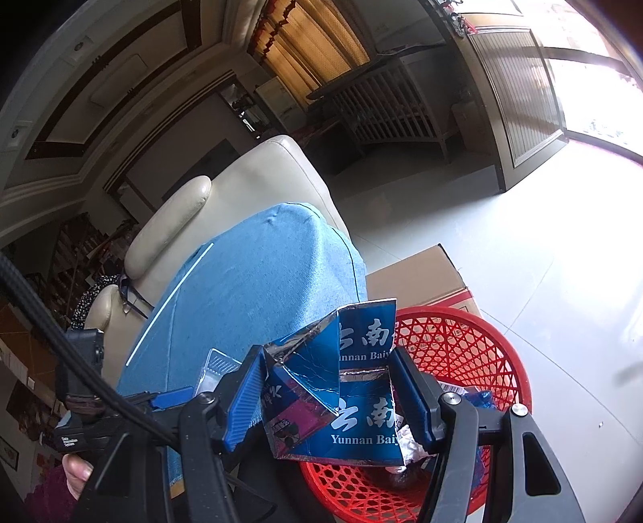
Less than 200 cm from the camera: is that where the spot at pixel [502, 105] is? Yes or no?
Yes.
Between the crumpled blue carton at pixel [354, 410] and the basket at pixel [454, 346], how far is it? Answer in a sentence.
Measured point to point, the basket at pixel [454, 346] and the crumpled blue carton at pixel [354, 410] are 20.6 cm apart.
I want the one farther from the camera, the spot at pixel [428, 222] or the basket at pixel [454, 346]. Answer in a sentence.
Checking the spot at pixel [428, 222] against the basket at pixel [454, 346], the farther from the camera turns out to be the spot at pixel [428, 222].
